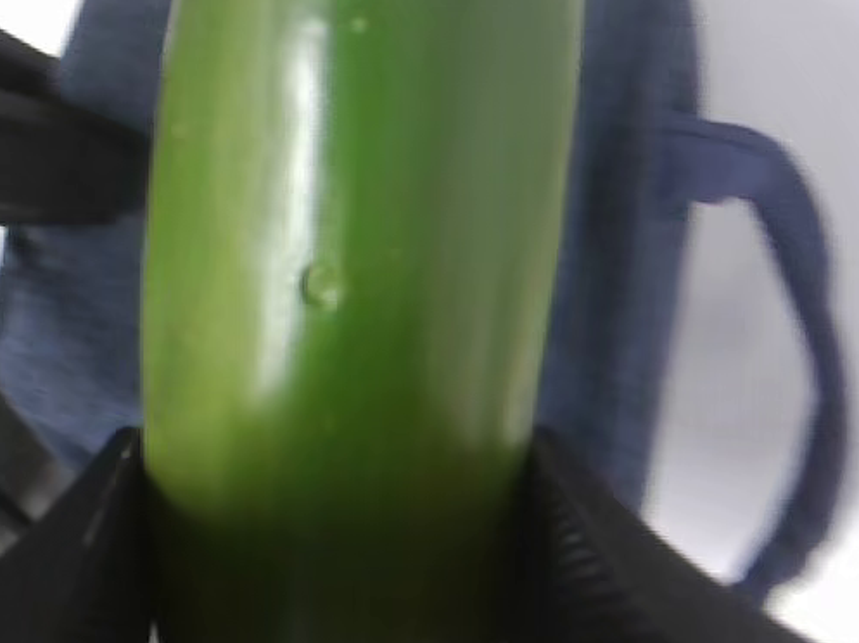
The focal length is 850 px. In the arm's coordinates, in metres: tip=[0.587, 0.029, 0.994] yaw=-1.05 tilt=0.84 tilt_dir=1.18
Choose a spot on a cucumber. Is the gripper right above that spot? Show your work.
Cucumber: pixel (355, 263)
Spot straight below the gripper: (333, 478)
Error right in the picture ≈ 0.026 m
Error up in the picture ≈ 0.021 m
Picture right, in the arm's axes = (cos(yaw), sin(yaw)) = (cos(-1.05), sin(-1.05)) = (0.498, -0.867)
Picture up, in the arm's axes = (-sin(yaw), cos(yaw)) = (0.867, 0.498)
Move = error right × picture right + error up × picture up = 0.026 × (0.498, -0.867) + 0.021 × (0.867, 0.498) = (0.031, -0.012) m
Goal = tip + move = (0.587, 0.029) + (0.031, -0.012) = (0.618, 0.017) m
Distance to move = √(0.031² + (-0.012)²) = 0.033 m
Lined up (within 0.02 m)? 0.033 ≥ 0.02, so no
